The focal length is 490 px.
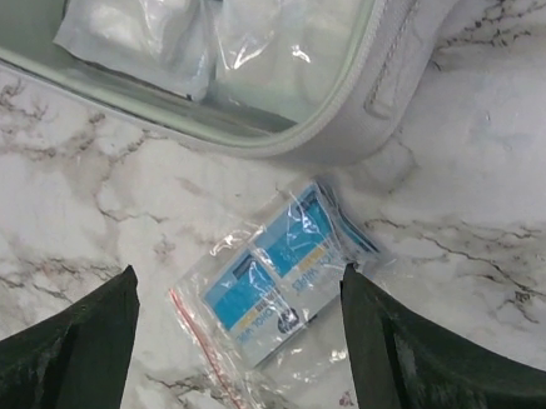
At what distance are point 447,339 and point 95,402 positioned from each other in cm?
7.6

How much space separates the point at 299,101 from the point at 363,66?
0.07 m

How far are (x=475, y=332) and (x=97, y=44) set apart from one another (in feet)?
0.79

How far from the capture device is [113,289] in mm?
125

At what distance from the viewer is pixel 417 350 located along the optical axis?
0.278 ft

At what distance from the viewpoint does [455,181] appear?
0.21 m

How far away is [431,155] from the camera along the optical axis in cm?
21.8

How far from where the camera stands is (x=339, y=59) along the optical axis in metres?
0.20

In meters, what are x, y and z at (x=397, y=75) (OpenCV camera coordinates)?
(0.040, -0.042, 0.161)

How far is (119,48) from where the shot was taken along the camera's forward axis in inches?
10.22

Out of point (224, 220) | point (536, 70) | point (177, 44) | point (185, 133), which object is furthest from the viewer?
point (224, 220)

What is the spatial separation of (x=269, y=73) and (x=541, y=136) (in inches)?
4.44

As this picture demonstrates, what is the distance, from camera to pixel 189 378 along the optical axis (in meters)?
0.28

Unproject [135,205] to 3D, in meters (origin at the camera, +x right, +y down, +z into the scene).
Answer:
(-0.082, 0.001, 0.293)

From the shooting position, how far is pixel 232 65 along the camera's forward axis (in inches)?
8.50

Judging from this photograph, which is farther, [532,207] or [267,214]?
[267,214]

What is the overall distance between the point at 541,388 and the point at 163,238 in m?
0.24

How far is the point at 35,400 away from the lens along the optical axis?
7.9 centimetres

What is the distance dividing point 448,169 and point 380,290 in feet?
0.36

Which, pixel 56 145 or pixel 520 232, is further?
pixel 56 145

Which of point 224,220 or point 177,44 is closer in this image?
point 177,44

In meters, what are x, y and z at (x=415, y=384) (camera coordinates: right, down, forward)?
(0.023, 0.029, 0.080)

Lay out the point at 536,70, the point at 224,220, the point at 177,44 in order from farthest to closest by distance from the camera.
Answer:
the point at 224,220 > the point at 177,44 > the point at 536,70
